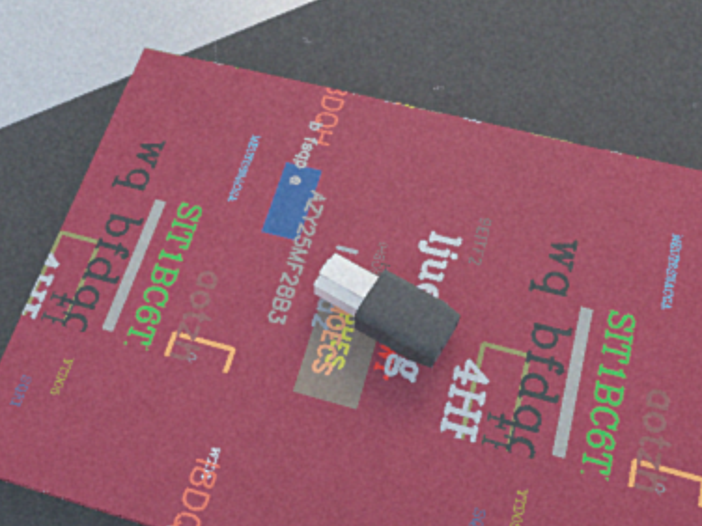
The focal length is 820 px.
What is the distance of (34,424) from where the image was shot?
225mm

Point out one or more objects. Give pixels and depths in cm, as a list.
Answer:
- book (378, 456): 22.3 cm
- plug (389, 310): 22.7 cm

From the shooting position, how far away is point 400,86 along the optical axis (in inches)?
11.51

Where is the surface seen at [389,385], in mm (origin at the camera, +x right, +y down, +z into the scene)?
(11, 35, 231)

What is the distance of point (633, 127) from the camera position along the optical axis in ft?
0.94

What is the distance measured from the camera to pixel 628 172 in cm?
26.1

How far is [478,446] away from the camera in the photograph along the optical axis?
0.22 metres

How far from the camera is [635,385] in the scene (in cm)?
23.2

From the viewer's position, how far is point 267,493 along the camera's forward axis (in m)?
0.22

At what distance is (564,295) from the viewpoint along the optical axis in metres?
0.24
